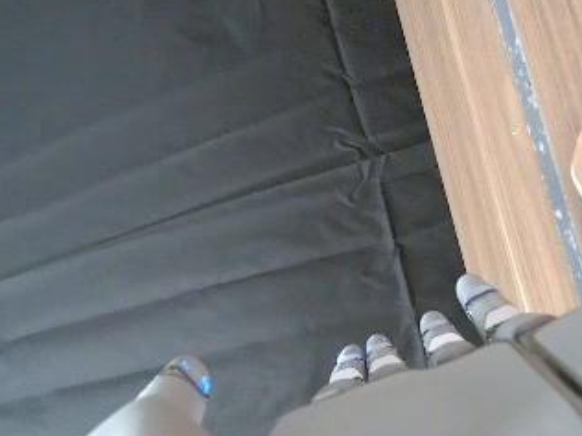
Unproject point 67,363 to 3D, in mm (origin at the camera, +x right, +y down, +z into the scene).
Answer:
(-306, 187, 577)

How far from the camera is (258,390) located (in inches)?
20.33

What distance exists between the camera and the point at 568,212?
0.690 ft

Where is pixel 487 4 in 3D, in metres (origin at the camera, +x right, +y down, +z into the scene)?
(0.125, -0.122, 0.265)

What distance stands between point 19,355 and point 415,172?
0.595 meters

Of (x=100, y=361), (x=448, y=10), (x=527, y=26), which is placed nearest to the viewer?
(x=527, y=26)

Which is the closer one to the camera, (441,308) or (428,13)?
(428,13)

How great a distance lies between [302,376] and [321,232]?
0.572ft

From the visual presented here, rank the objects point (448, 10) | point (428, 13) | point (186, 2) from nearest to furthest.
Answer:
point (448, 10), point (428, 13), point (186, 2)

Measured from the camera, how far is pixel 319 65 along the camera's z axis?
600 mm

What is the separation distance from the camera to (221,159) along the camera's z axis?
0.599 meters

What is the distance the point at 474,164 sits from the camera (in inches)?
14.04

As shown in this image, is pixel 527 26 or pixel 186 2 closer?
pixel 527 26

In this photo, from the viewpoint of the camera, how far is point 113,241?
0.604m

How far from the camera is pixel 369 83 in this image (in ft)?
1.901

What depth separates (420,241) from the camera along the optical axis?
51.7 cm

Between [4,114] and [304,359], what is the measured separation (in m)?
0.570

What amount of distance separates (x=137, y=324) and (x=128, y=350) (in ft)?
0.111

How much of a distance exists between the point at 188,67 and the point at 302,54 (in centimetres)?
16.8

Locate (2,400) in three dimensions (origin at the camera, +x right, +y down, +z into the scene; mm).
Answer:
(-398, 236, 584)

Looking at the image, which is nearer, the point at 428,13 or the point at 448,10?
the point at 448,10

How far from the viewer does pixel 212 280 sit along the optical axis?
0.562 m

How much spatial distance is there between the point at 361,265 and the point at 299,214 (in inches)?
4.19
